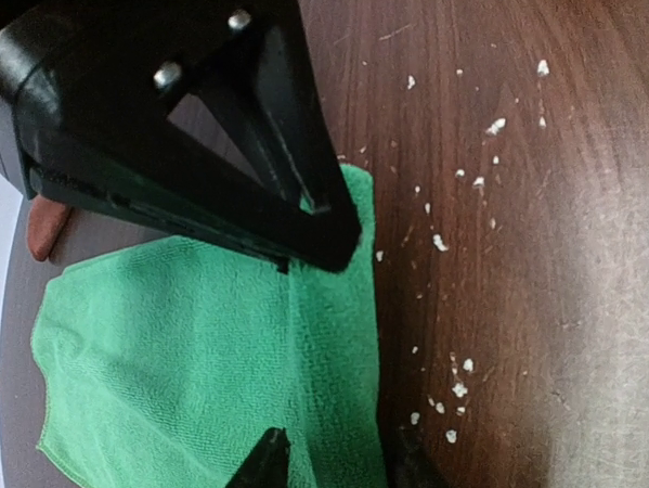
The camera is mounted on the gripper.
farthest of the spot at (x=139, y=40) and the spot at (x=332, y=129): the spot at (x=332, y=129)
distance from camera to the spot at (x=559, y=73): 11 centimeters
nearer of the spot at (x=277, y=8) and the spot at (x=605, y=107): the spot at (x=277, y=8)
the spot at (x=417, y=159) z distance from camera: 13 centimeters
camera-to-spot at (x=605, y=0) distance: 10 centimeters
